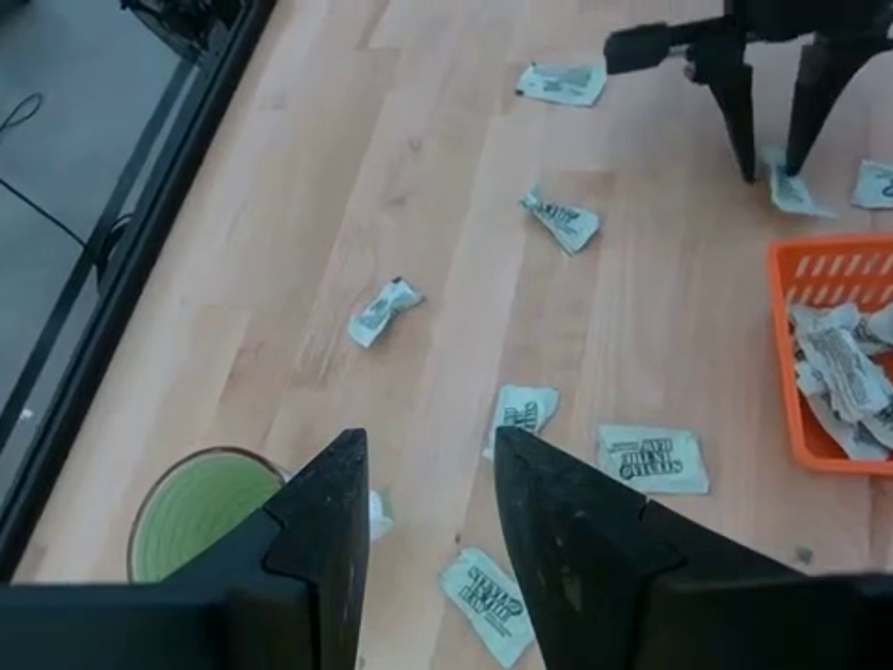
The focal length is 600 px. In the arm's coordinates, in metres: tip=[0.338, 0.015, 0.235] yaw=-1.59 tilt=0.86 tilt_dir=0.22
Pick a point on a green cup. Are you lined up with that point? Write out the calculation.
Green cup: pixel (199, 512)
Spot straight below the gripper: (518, 580)
Offset right in the picture ≈ -0.135 m
Offset up in the picture ≈ 0.023 m
Picture right, in the arm's axes = (cos(yaw), sin(yaw)) = (cos(-1.59), sin(-1.59)) = (-0.019, -1.000)
Picture up, in the arm's axes = (-sin(yaw), cos(yaw)) = (1.000, -0.019)
Move = offset right × picture right + offset up × picture up = -0.135 × (-0.019, -1.000) + 0.023 × (1.000, -0.019) = (0.026, 0.135) m
New position = tip + move = (0.338, 0.015) + (0.026, 0.135) = (0.364, 0.150) m
Length of the move = √(0.026² + 0.135²) = 0.137 m
Lined up (within 0.02 m)? 0.137 ≥ 0.02, so no
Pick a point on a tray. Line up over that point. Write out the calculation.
Tray: pixel (869, 270)
Spot straight below the gripper: (518, 580)
Offset right in the picture ≈ 0.187 m
Offset up in the picture ≈ 0.131 m
Picture right, in the arm's axes = (cos(yaw), sin(yaw)) = (cos(-1.59), sin(-1.59)) = (-0.019, -1.000)
Picture up, in the arm's axes = (-sin(yaw), cos(yaw)) = (1.000, -0.019)
Move = offset right × picture right + offset up × picture up = 0.187 × (-0.019, -1.000) + 0.131 × (1.000, -0.019) = (0.127, -0.189) m
New position = tip + move = (0.338, 0.015) + (0.127, -0.189) = (0.465, -0.174) m
Length of the move = √(0.127² + (-0.189)²) = 0.228 m
Already lined up (within 0.02 m)? 0.228 ≥ 0.02, so no
